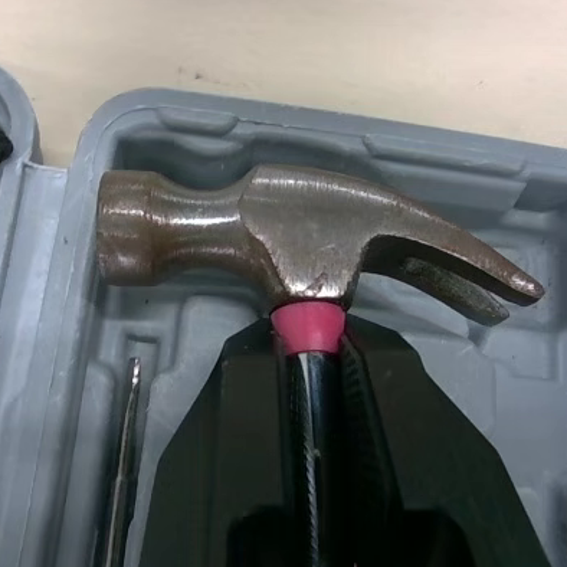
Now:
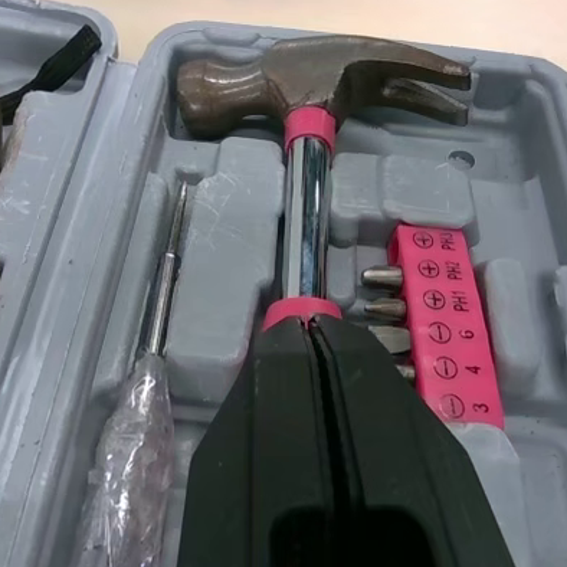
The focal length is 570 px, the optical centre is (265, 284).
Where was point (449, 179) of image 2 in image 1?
[472, 373]
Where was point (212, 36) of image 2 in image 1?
[170, 121]
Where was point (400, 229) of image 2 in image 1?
hidden
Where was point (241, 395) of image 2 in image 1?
on the gripper
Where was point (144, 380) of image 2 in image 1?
out of view
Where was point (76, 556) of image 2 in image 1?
out of view
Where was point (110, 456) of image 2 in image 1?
out of view
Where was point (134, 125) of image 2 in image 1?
[64, 295]
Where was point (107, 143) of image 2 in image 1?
[29, 318]
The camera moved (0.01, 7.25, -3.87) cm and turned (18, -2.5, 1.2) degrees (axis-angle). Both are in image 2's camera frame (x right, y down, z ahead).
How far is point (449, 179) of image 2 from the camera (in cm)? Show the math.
In image 1: (472, 373)
Lens distortion: small
Without the rotation = (472, 373) rotated by (-18, 2.5, -1.2) degrees = (529, 571)
Disparity in y = 571 - 179 = 392 px
Pixels from centre = 571 - 284 = 287 px
Depth = (focal length * move down - pixels from centre * move ahead) / disparity = (570 * 7.25 - 287 * (-3.87)) / 392 = (4132.5 - (-1110.69)) / 392 = 5243.19 / 392 = 13.4 cm
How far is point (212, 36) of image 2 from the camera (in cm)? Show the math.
In image 1: (170, 121)
Lens distortion: small
Without the rotation = (170, 121) rotated by (-18, 2.5, -1.2) degrees = (197, 306)
Disparity in y = 306 - 36 = 270 px
Pixels from centre = 306 - 284 = 22 px
Depth = (focal length * move down - pixels from centre * move ahead) / disparity = (570 * 7.25 - 22 * (-3.87)) / 270 = (4132.5 - (-85.14)) / 270 = 4217.64 / 270 = 15.6 cm
